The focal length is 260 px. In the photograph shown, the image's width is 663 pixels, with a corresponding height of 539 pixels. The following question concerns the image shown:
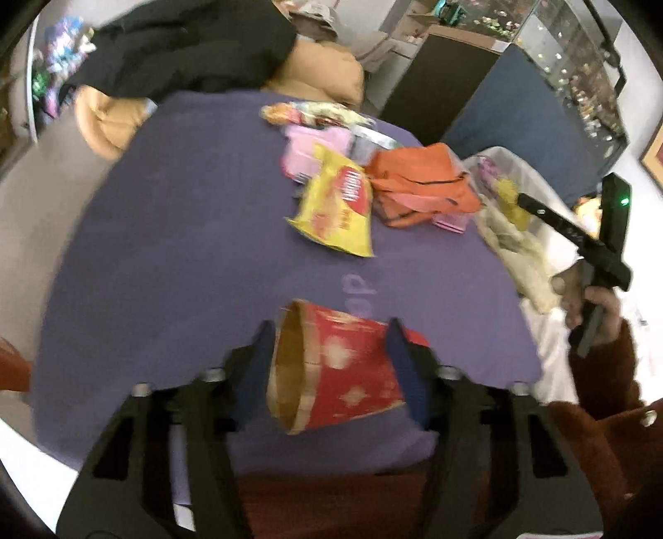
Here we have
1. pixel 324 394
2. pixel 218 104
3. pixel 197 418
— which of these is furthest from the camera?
pixel 218 104

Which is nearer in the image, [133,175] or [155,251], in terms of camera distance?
[155,251]

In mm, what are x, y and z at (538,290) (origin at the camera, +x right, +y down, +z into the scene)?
(419, 52, 379)

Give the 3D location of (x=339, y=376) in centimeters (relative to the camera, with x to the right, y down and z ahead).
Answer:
(0.4, 4.6, 9.7)

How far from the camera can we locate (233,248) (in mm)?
194

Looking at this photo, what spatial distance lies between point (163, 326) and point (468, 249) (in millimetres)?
357

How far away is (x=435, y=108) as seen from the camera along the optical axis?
0.589m

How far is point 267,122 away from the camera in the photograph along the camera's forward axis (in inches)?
13.22

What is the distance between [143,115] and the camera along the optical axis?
0.318 meters

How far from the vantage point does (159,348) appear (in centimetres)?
13.2

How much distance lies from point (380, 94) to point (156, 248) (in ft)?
10.296

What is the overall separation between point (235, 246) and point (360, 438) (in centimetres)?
17.1

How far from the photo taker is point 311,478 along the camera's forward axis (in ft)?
0.380

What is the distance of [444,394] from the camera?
0.069m

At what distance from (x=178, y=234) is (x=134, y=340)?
94mm

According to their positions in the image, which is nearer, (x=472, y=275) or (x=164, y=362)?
(x=164, y=362)

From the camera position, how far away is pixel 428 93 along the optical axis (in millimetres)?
622
